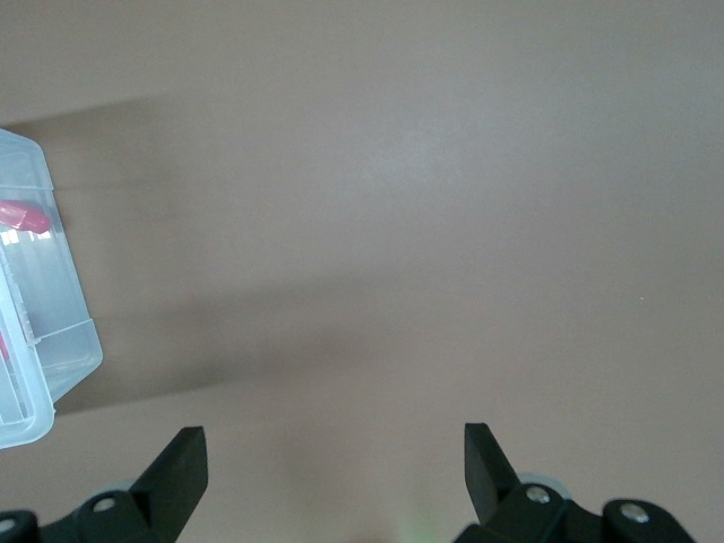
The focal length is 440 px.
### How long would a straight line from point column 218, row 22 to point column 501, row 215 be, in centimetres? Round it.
Approx. 47 cm.

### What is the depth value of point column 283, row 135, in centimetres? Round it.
Approx. 60 cm.

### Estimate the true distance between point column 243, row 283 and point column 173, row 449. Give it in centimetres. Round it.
Approx. 52 cm.

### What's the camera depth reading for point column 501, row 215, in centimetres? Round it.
Approx. 62 cm.

